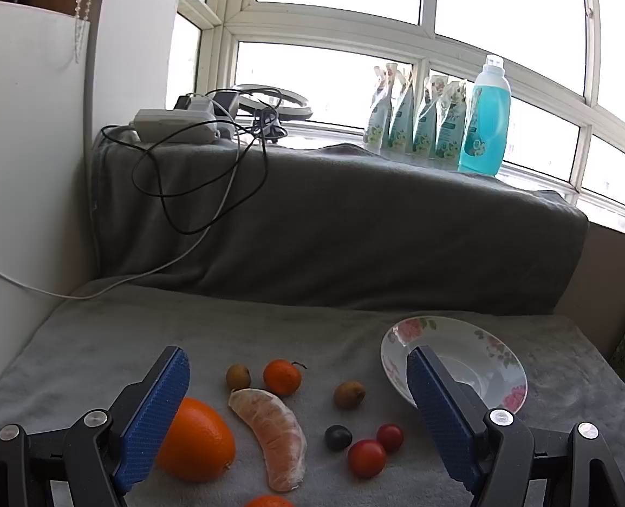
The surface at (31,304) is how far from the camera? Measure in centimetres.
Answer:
29.4
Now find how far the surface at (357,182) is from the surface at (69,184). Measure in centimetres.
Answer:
39.2
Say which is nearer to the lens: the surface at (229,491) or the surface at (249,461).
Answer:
surface at (229,491)
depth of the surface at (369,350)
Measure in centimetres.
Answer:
37.6
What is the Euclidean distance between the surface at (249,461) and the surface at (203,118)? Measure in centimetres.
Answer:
41.7
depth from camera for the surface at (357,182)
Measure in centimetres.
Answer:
42.0
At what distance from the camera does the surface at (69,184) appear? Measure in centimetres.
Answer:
35.9
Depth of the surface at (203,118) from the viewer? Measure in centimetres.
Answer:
41.9
